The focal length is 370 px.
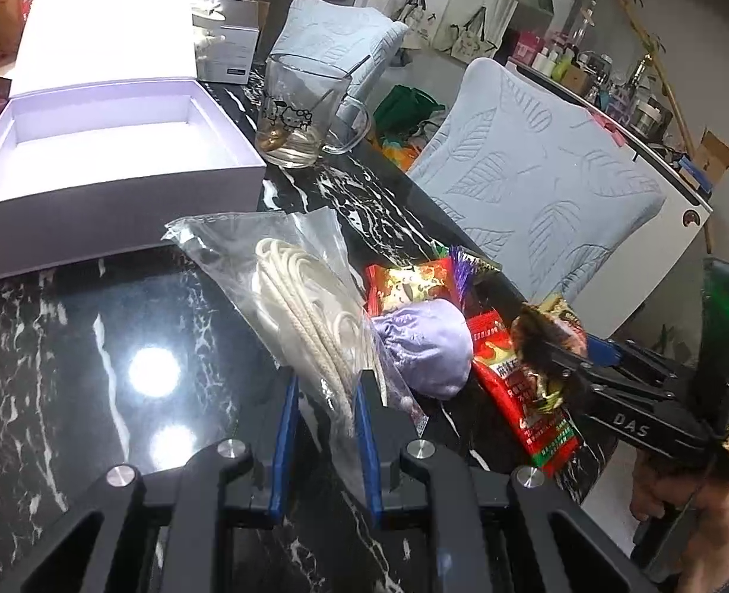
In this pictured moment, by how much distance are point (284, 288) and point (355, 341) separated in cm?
3.4

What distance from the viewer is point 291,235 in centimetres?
15.3

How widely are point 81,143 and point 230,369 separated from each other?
0.297 metres

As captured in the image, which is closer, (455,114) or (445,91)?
(455,114)

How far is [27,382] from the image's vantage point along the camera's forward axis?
0.125 metres

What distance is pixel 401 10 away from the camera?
1.649 metres

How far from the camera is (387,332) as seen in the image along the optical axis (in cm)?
20.8

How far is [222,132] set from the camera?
0.938ft

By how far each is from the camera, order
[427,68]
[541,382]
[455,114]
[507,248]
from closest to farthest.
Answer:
1. [541,382]
2. [507,248]
3. [455,114]
4. [427,68]

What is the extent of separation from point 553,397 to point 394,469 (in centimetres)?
17.5

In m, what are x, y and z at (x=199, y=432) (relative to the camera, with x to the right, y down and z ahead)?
(-0.079, 0.067, 0.156)

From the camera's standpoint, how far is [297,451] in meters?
0.170

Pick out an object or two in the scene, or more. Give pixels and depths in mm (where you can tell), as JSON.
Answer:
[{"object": "open lavender box", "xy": [110, 144], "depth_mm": 278}, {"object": "lilac drawstring pouch", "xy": [422, 349], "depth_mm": 206}, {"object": "black marble table", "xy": [45, 358], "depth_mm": 138}, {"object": "glass mug", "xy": [306, 114]}]

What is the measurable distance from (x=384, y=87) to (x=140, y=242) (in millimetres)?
2277

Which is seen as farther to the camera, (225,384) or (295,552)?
(225,384)

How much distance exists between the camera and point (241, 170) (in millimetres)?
224

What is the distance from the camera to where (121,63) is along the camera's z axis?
0.888 ft

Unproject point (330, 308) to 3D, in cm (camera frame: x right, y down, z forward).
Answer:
(-1.3, 0.5, 14.2)
